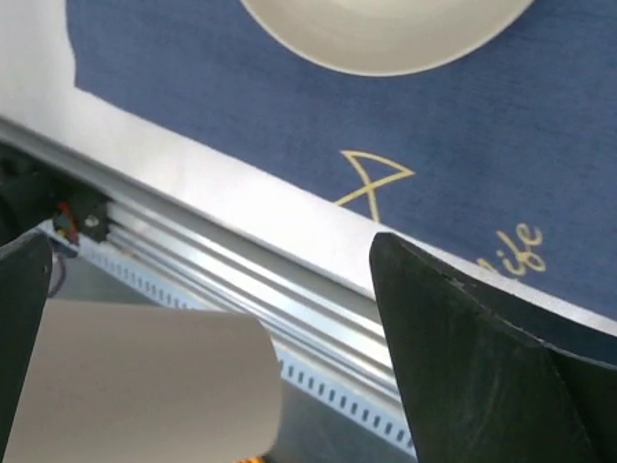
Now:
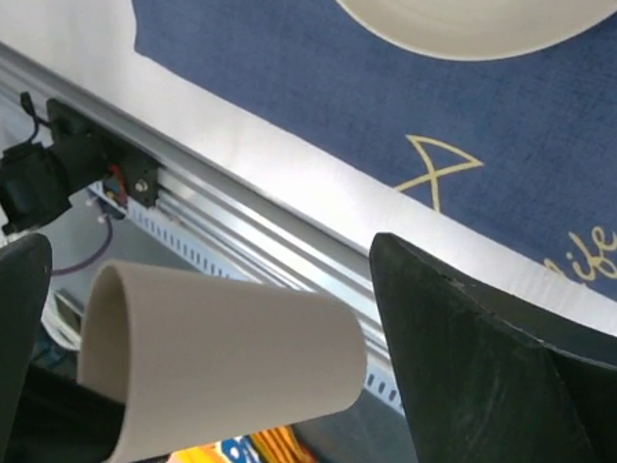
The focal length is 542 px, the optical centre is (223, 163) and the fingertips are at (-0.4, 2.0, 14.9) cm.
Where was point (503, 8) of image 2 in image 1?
[415, 26]
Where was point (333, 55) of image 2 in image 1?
[266, 79]
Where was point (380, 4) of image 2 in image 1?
[303, 28]
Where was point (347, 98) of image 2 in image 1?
[283, 119]
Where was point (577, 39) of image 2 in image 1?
[482, 49]
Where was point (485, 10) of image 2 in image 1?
[399, 28]
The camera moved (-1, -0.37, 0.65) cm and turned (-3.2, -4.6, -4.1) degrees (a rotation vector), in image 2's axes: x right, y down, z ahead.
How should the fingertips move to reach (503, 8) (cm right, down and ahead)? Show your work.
In image 1: (415, 26)
Lens distortion: small, but the parallax is too slight for a reliable depth
Depth ≈ 27.9 cm
Right of the camera ≈ 14.6 cm
Down from the camera ≈ -8.0 cm
Offset = (right, down, depth) − fingertips = (14.6, -8.0, 27.9) − (-0.4, 2.0, 14.9) = (15.0, -10.0, 13.0) cm
Between the fingers? no
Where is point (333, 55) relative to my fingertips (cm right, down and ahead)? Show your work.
In image 1: (266, 79)
Lens distortion: small, but the parallax is too slight for a reliable depth
Depth ≈ 37.1 cm
Right of the camera = (x − centre x) × depth / focal length = (333 − 223) × 37.1 / 542 = 7.5 cm
Down from the camera = (y − centre y) × depth / focal length = (55 − 163) × 37.1 / 542 = -7.4 cm
Offset = (right, down, depth) − fingertips = (7.5, -7.4, 37.1) − (-0.4, 2.0, 14.9) = (7.9, -9.4, 22.2) cm
Between the fingers? no
